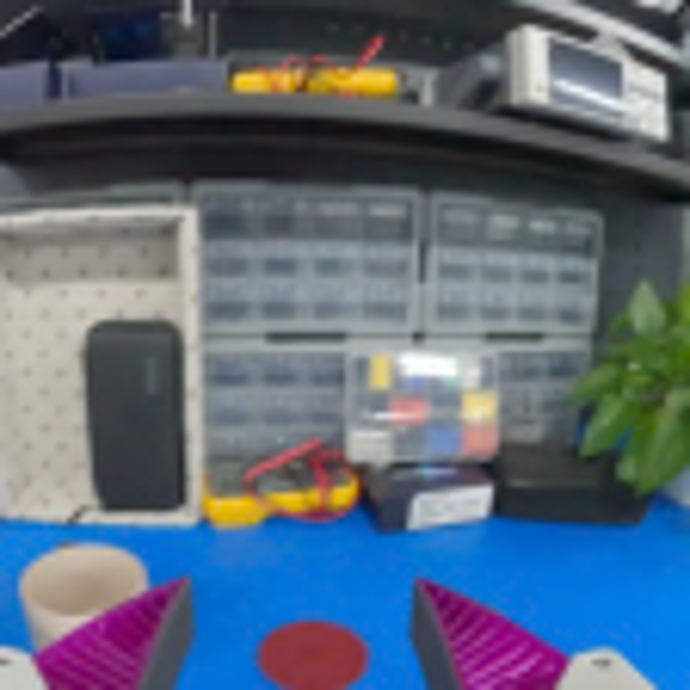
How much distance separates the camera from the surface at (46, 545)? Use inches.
19 in.
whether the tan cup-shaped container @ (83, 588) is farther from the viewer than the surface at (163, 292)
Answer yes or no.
No.
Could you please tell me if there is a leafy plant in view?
Yes, there is.
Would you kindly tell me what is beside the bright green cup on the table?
The cup is actually beige rather than bright green, and one of the gripper's magenta fingers is beside it.
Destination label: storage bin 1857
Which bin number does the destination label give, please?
Bin 1857
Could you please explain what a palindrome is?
A palindrome is a word or phrase that reads the same forwards and backwards, such as "level".
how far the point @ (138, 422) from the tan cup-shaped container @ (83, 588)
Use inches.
8 in.
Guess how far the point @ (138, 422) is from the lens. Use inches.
21 in.
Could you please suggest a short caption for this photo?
Robot gripper at a tidy workbench
